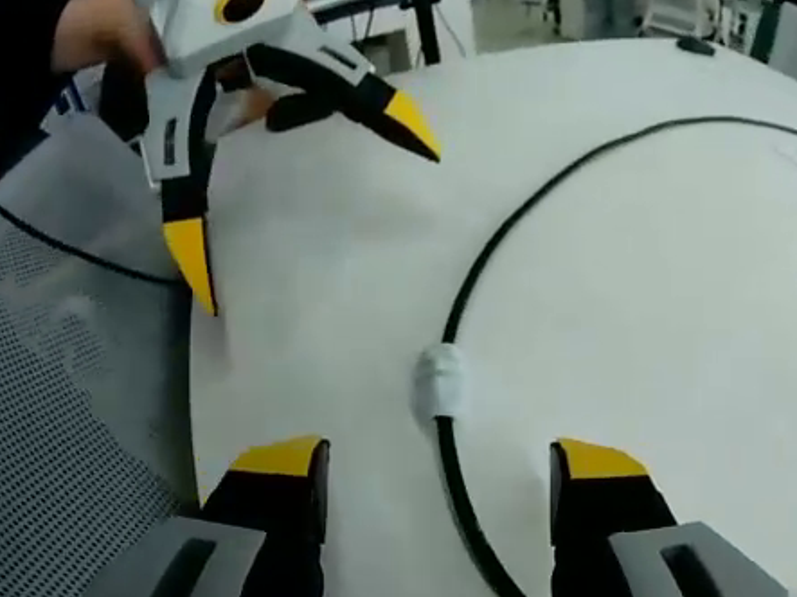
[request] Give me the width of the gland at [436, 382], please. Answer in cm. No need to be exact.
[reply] 2
